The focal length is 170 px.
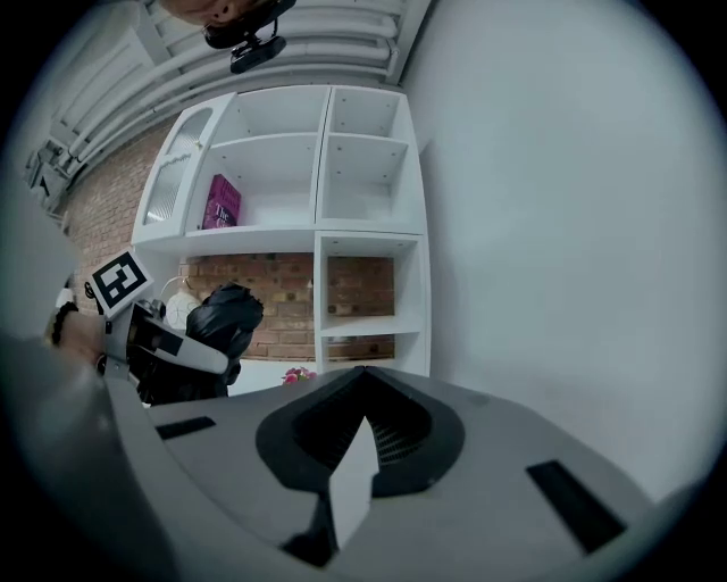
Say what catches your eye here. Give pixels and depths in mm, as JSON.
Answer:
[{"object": "pink box", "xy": [220, 201], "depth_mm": 474}, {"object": "white shelves", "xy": [364, 169], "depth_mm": 607}]

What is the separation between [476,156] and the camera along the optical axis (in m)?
0.423

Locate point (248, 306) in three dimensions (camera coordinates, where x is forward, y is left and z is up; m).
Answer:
(0.217, 0.169, -0.032)

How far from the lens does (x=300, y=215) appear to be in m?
0.650

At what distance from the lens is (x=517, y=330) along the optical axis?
327mm

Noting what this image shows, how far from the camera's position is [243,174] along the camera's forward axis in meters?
0.546

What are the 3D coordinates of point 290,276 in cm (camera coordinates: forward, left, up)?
(70.1, 32.7, 3.1)

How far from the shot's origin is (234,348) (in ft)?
0.587

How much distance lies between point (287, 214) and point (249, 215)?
174mm

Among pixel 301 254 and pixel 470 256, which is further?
pixel 301 254

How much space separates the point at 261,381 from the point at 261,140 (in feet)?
2.641

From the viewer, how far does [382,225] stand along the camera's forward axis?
434mm

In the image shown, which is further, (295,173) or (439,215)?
(439,215)

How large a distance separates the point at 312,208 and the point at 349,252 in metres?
0.214

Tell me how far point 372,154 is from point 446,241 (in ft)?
1.423

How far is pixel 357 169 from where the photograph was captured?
606 mm

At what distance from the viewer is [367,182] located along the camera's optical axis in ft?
2.261

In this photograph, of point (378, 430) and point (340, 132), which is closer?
point (378, 430)
